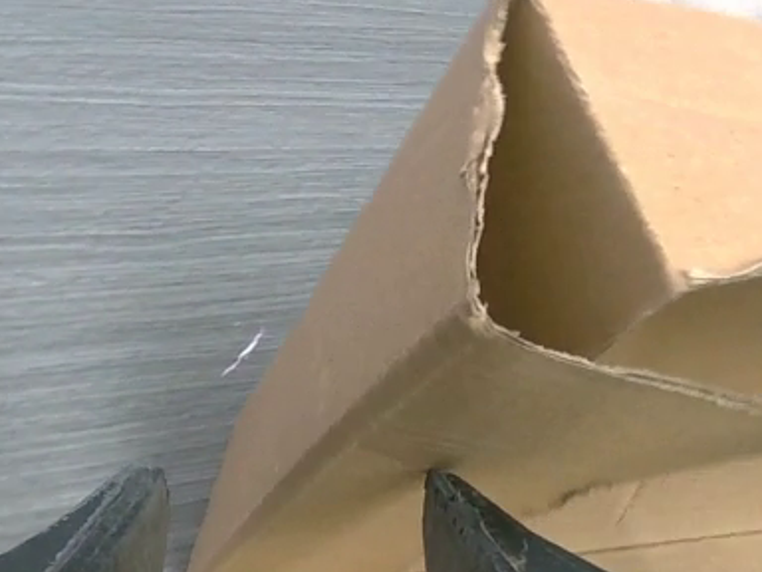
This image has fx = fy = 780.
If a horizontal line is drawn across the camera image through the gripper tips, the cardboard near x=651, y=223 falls above it.
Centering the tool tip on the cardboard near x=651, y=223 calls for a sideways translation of 4.6 cm to the right.
